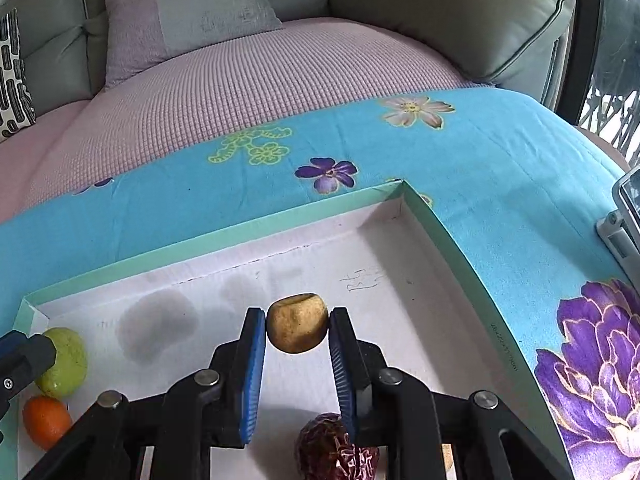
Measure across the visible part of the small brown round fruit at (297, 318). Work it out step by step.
Physical span ≈ 2.3 cm
Edges: (297, 294), (297, 353)
Apparent span = 353 - 294 = 59 px
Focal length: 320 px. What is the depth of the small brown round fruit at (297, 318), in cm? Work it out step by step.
Distance = focal length * physical span / apparent span = 320 * 2.3 / 59 = 12.5 cm
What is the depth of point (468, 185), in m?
0.215
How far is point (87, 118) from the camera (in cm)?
46.4
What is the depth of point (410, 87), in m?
0.361
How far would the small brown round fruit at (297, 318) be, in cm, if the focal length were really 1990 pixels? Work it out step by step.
Distance = focal length * physical span / apparent span = 1990 * 2.3 / 59 = 77.6 cm
